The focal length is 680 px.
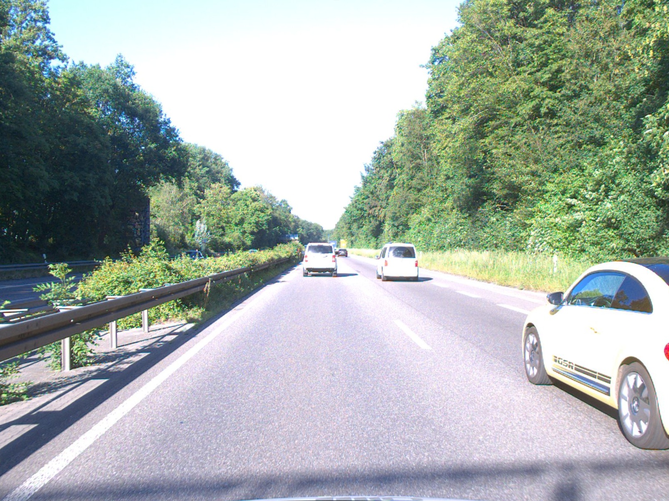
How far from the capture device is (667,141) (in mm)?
21649

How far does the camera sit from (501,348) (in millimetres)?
10790

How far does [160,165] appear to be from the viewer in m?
60.9

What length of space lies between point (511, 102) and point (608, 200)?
16.3m

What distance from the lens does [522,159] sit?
36556 mm

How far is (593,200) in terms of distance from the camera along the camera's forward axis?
2735cm

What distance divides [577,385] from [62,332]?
5.49m

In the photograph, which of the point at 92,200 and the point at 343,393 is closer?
the point at 343,393

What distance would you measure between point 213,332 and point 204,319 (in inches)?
87.0

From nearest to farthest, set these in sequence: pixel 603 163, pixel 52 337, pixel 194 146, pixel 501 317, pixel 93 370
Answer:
pixel 52 337
pixel 93 370
pixel 501 317
pixel 603 163
pixel 194 146

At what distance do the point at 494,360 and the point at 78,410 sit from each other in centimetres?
566

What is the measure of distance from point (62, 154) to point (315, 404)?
44.4 m

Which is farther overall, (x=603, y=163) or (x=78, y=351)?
(x=603, y=163)

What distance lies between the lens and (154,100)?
60850 millimetres

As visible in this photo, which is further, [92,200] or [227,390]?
[92,200]

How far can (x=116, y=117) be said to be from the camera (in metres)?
58.0

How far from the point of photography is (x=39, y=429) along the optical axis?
225 inches

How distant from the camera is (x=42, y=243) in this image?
49343mm

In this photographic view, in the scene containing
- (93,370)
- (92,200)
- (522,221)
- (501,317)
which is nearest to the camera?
(93,370)

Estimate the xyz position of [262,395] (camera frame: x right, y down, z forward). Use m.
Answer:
(-0.76, 1.46, 7.14)

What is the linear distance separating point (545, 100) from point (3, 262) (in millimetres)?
34445

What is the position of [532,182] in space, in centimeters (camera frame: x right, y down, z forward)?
(1024, -336, 3492)

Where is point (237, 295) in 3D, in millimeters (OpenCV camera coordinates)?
(-2957, 1302, 20557)
